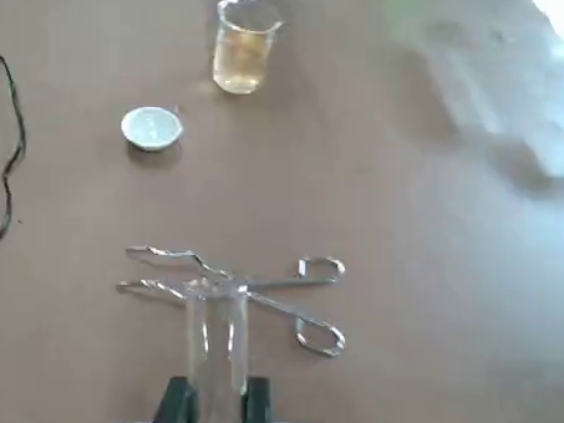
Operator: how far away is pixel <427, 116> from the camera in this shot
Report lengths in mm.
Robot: Roughly 725 mm
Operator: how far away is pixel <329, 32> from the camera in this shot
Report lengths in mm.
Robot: Roughly 797 mm
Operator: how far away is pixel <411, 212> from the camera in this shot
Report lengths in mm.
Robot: Roughly 606 mm
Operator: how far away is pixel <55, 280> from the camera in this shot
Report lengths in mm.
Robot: Roughly 447 mm
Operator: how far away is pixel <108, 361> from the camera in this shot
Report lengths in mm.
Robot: Roughly 415 mm
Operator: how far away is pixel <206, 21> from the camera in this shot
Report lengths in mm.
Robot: Roughly 744 mm
